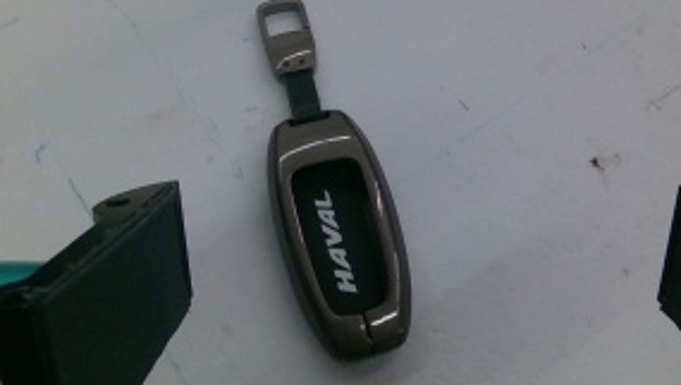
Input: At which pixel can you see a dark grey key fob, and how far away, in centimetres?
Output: (340, 237), 17.6 cm
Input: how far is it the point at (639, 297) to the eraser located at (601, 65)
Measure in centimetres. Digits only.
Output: eraser not found
